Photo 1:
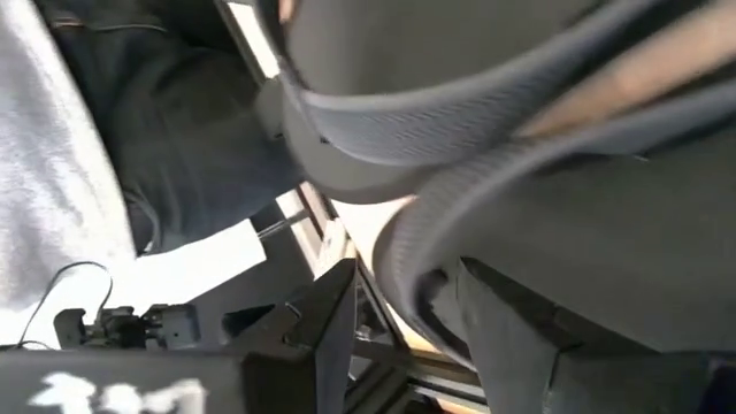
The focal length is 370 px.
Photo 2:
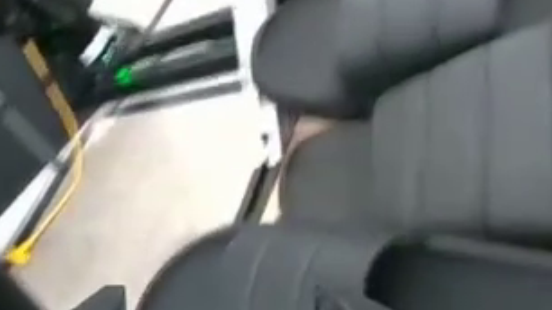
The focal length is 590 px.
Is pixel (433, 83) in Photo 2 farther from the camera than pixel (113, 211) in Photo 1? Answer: no
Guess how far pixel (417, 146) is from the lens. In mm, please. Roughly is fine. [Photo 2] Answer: about 231 millimeters
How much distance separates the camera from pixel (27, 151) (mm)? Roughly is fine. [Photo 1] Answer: about 364 millimeters
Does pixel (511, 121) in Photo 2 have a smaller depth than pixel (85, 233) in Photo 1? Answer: yes
